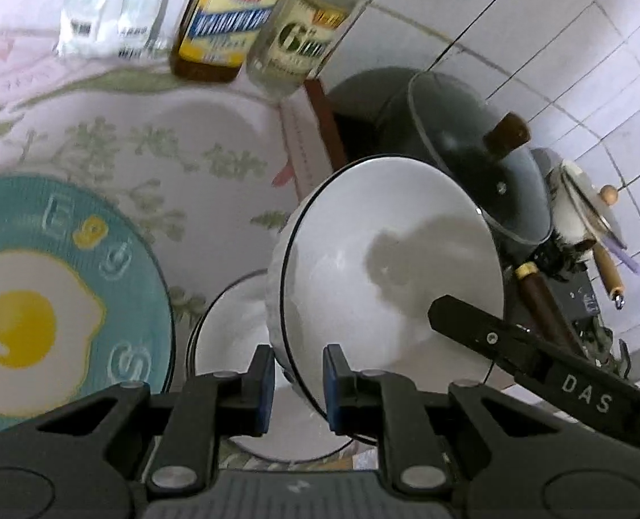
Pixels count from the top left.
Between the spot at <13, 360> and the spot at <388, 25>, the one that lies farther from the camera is the spot at <388, 25>.
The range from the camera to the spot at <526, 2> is 45.7 cm.
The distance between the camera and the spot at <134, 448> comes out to 7.4 cm.
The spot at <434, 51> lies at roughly 53.0 cm from the camera.
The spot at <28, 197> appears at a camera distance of 23.7 cm.
